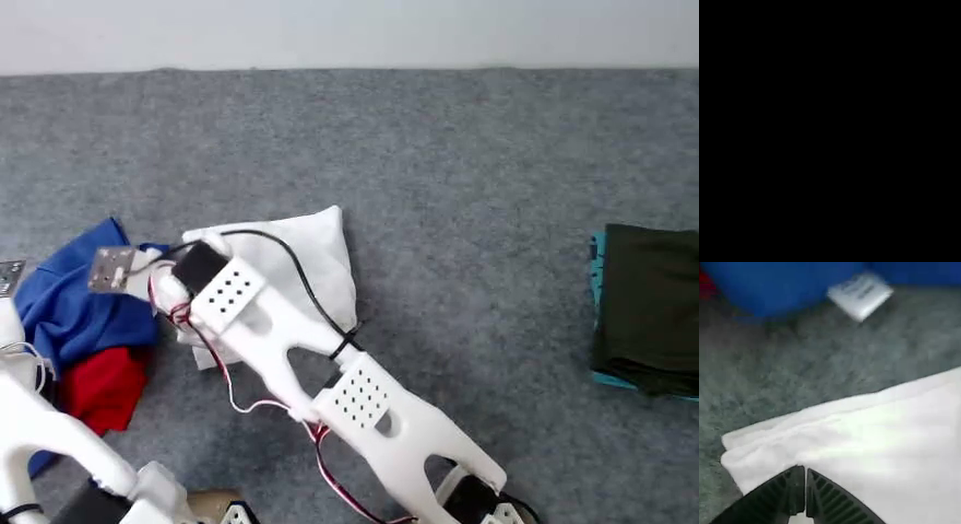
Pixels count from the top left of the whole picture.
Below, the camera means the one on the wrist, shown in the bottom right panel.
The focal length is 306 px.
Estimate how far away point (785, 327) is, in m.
0.12
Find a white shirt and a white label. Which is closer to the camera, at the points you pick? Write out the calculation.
White shirt: at (928, 467), depth ≈ 14.2 cm
White label: at (860, 296), depth ≈ 10.2 cm
Depths: 10.2 < 14.2
Closer: white label
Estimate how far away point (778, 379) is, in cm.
12.9
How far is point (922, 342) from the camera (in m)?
0.13
